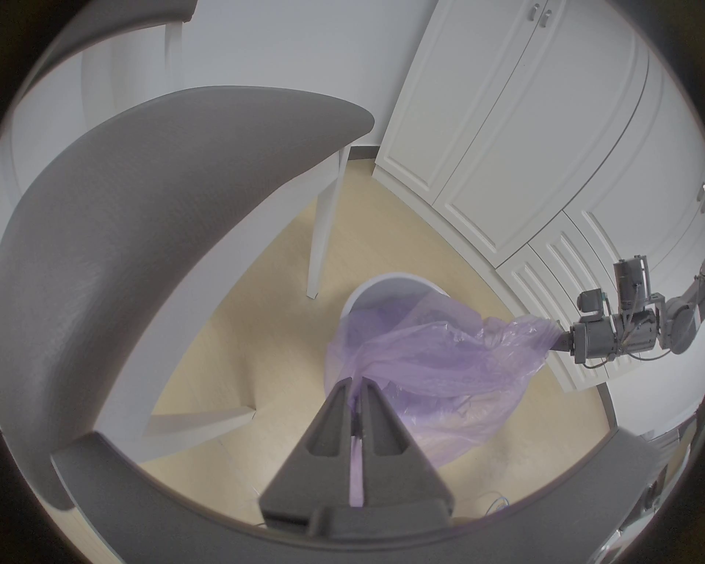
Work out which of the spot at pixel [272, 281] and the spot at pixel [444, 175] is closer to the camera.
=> the spot at pixel [272, 281]
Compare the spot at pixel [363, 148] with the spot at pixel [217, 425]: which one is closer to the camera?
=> the spot at pixel [217, 425]
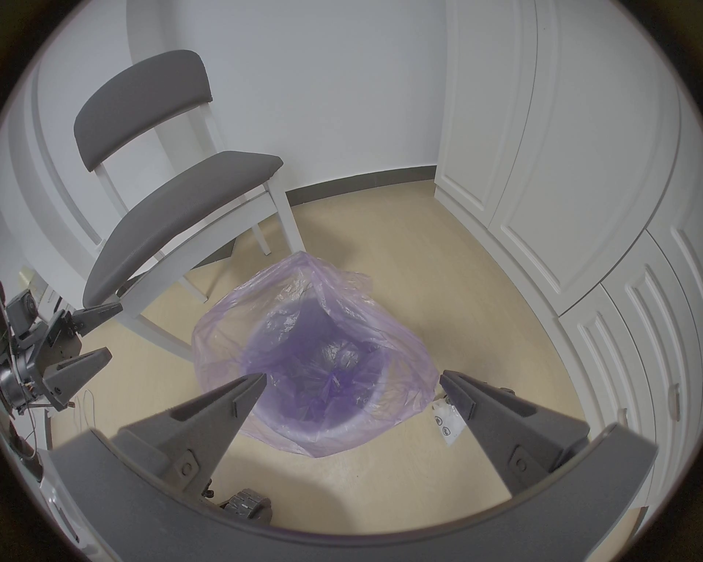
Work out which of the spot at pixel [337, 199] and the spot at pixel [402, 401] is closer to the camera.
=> the spot at pixel [402, 401]
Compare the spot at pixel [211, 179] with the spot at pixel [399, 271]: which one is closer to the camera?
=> the spot at pixel [211, 179]
